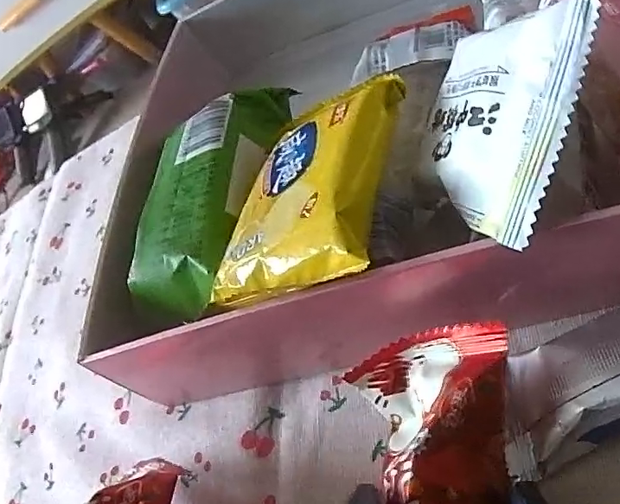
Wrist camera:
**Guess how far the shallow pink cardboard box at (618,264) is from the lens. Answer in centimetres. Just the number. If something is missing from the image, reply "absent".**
15.0

